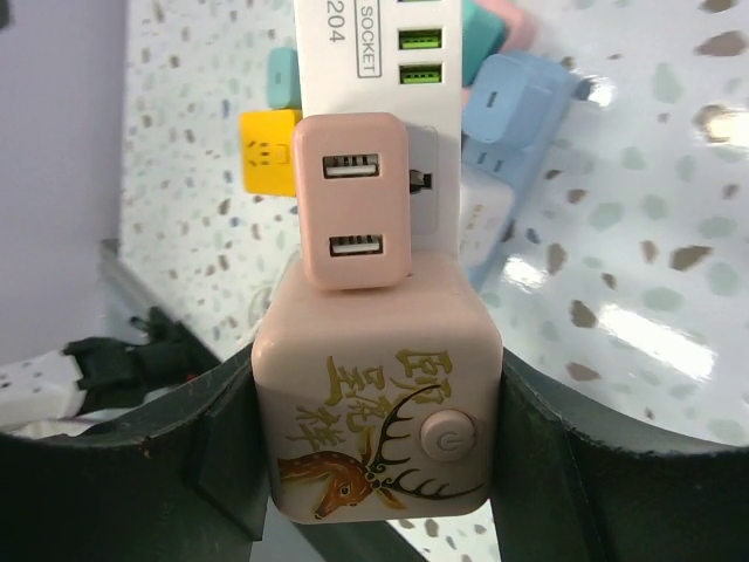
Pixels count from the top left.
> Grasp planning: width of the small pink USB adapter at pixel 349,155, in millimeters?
25 millimeters.
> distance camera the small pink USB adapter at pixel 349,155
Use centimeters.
10.2 centimeters.
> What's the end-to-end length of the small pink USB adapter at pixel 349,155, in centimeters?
4.0 centimeters.
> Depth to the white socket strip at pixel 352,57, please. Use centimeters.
12.9 centimeters.
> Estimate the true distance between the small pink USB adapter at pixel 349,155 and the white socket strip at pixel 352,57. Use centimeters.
4.4 centimeters.
